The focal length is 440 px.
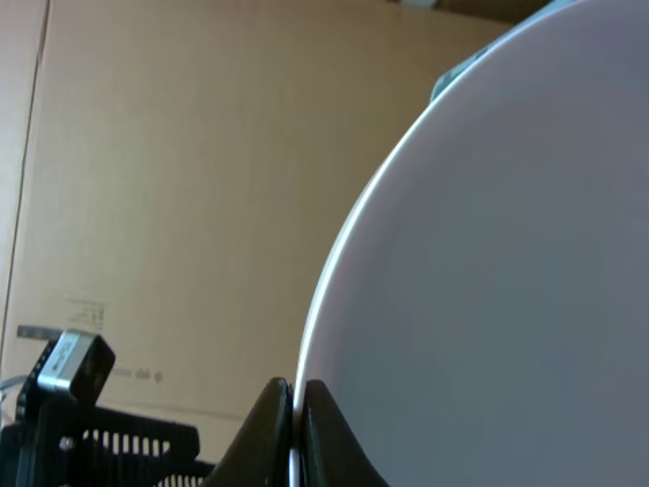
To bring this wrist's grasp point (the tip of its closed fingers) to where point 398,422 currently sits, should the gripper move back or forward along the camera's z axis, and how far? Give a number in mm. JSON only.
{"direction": "forward", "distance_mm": 21}

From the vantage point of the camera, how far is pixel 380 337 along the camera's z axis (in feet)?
0.359

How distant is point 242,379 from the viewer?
2.177ft

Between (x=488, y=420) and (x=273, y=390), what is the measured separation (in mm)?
71

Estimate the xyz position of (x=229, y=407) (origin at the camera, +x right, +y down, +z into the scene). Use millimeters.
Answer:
(-147, 252, 665)

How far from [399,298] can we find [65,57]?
674mm

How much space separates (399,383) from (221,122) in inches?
22.91

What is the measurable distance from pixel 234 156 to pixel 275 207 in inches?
3.76

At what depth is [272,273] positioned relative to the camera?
654 millimetres

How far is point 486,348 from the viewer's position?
0.393 feet

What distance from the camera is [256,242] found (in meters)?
0.649

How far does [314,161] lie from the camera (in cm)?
64.6

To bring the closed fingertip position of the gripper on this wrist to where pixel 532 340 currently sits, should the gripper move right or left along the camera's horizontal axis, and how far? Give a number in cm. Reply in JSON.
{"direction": "right", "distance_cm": 6.4}

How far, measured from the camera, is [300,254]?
65.3cm

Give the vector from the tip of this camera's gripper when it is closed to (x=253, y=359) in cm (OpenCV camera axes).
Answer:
(-10.2, 14.1, 56.7)

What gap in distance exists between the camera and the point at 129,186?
2.060 ft

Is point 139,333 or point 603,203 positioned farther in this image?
point 139,333

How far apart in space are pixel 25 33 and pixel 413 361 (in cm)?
71.1

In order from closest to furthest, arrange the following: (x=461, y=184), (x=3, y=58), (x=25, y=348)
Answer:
(x=461, y=184)
(x=3, y=58)
(x=25, y=348)

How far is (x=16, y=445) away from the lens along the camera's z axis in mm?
216

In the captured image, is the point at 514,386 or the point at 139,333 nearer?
the point at 514,386

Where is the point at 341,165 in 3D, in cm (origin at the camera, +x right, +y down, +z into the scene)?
(2.4, -11.5, 64.9)

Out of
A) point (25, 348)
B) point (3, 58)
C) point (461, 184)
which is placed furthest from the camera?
point (25, 348)

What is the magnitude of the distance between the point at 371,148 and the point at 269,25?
0.228m

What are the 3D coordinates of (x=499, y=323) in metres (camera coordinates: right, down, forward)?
(0.046, 0.021, 0.120)

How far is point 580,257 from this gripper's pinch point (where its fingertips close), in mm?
89

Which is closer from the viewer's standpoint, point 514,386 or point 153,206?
point 514,386
